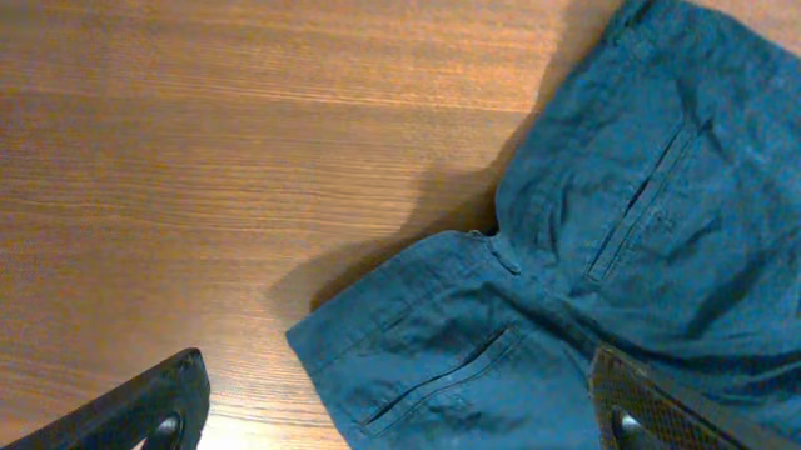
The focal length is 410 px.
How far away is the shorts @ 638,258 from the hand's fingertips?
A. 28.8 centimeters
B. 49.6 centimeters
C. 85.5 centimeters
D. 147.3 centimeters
A
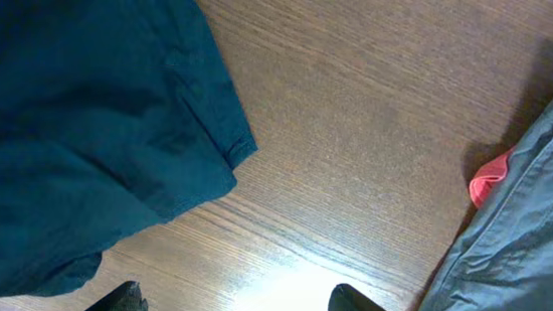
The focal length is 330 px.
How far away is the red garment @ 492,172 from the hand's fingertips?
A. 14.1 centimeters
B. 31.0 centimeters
B
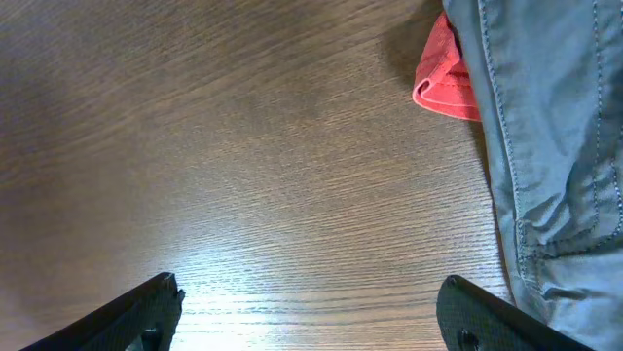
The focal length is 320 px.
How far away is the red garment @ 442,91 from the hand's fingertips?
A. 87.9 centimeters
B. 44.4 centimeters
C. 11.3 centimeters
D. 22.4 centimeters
C
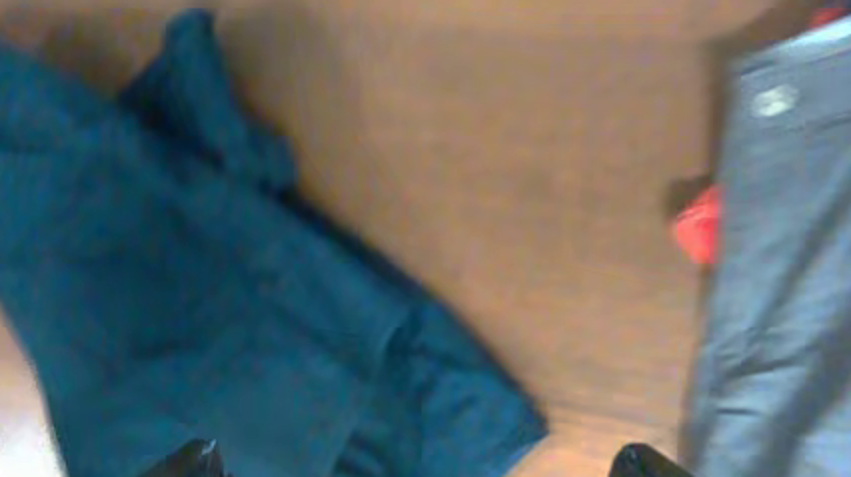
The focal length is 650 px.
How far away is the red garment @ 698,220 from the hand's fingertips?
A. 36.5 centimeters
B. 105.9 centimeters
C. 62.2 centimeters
A
